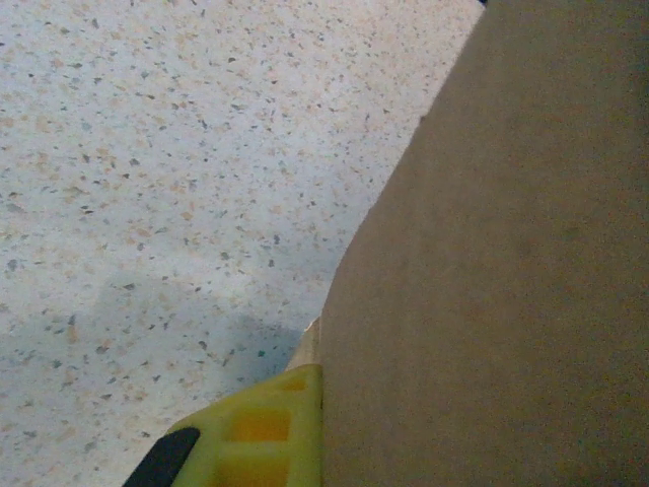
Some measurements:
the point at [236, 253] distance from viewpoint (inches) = 6.8
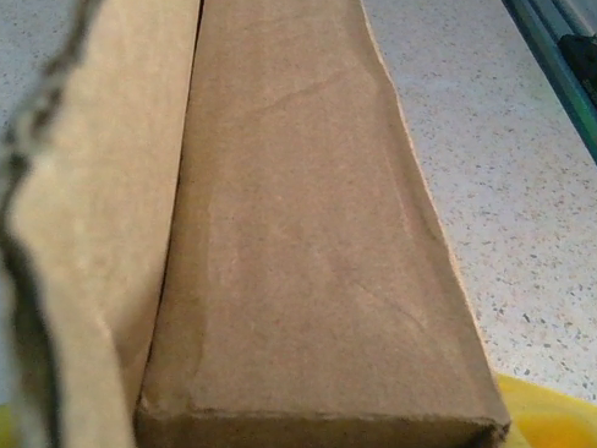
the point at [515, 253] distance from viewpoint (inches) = 12.0
